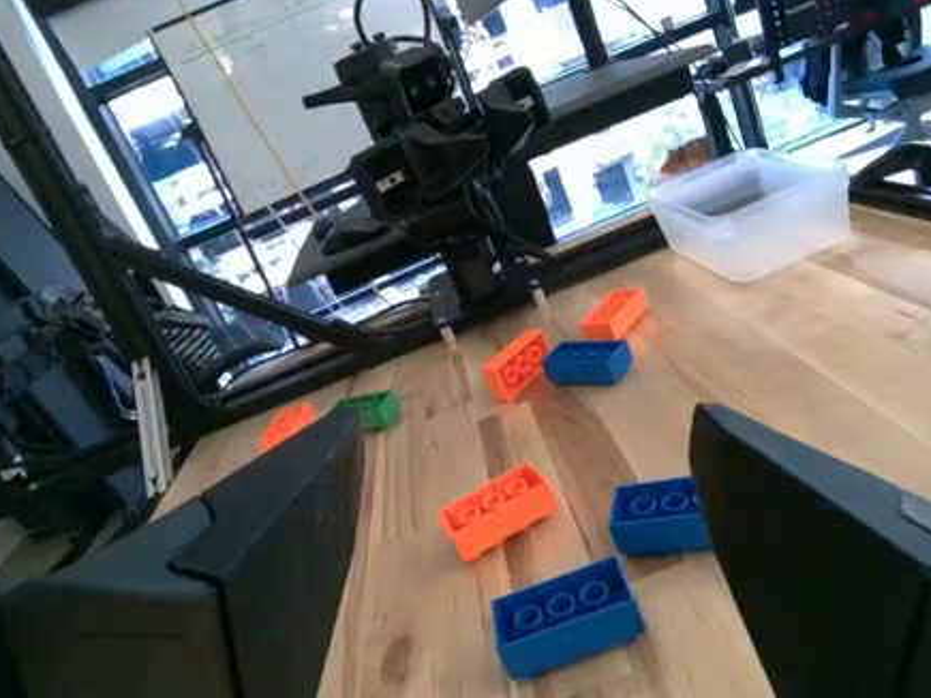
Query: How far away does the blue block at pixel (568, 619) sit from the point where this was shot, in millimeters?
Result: 309 millimeters
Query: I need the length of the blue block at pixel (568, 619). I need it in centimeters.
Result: 6.4 centimeters
